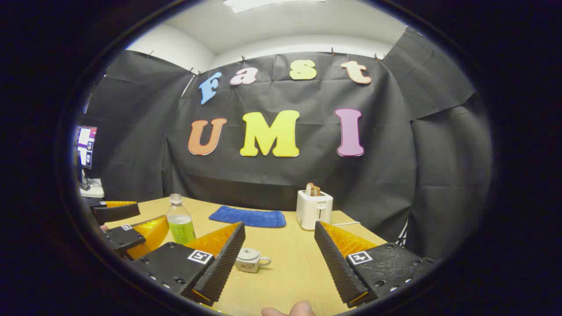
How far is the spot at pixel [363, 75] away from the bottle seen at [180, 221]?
129.2 cm
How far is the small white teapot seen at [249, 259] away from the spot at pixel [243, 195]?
59.1 cm
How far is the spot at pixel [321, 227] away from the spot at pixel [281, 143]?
70.0 cm
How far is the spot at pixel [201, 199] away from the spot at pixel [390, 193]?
119.6 cm
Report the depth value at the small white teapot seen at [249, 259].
21.8 cm
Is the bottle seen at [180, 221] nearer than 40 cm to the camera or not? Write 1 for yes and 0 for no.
1
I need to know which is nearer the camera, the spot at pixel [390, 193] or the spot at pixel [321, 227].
the spot at pixel [321, 227]
